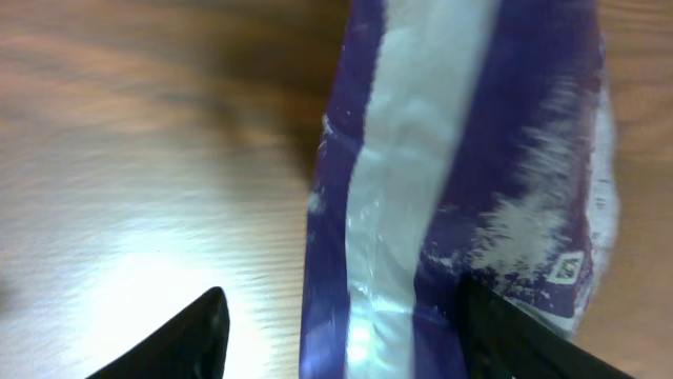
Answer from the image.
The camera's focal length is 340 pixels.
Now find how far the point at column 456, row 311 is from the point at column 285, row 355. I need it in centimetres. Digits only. 11.5
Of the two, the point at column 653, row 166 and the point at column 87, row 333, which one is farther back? point at column 653, row 166
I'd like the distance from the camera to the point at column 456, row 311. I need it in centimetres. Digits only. 9.5
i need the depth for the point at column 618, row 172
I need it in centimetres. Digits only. 22.5
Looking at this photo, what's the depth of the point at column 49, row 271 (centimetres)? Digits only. 13.8
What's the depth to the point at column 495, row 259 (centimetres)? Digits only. 9.5
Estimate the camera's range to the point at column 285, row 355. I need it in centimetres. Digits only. 17.8
